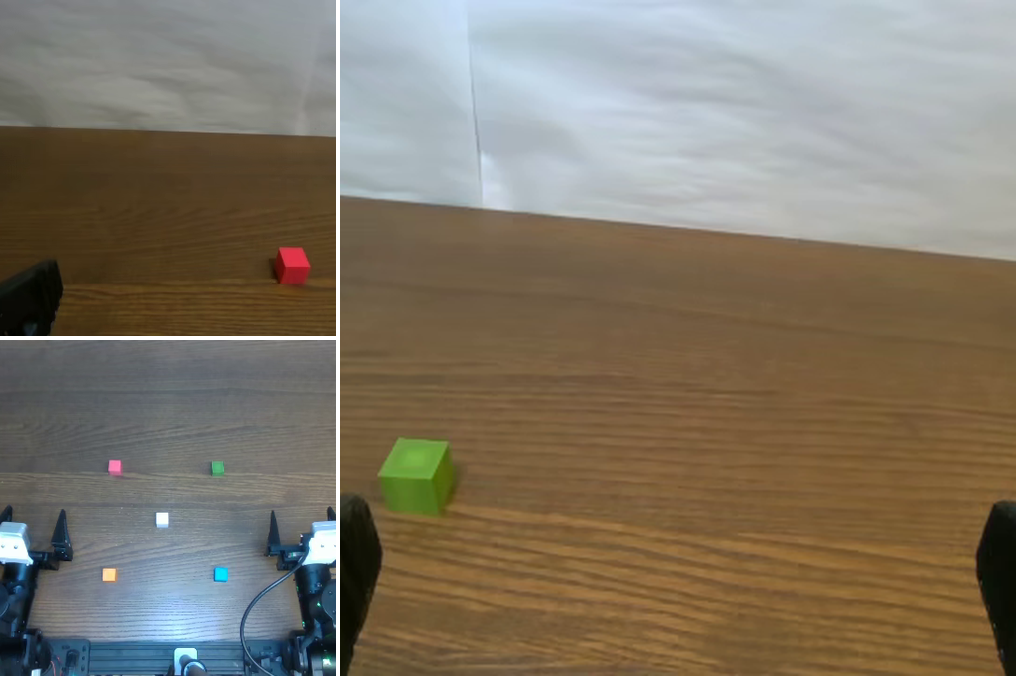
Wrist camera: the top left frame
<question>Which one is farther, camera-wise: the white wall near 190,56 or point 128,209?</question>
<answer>white wall near 190,56</answer>
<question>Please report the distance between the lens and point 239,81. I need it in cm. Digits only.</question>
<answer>59.1</answer>
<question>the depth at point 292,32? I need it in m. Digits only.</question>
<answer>0.538</answer>
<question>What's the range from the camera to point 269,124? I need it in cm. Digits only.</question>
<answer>63.6</answer>
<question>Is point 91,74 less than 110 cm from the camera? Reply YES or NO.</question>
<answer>YES</answer>
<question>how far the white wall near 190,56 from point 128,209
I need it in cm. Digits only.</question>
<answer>32.4</answer>
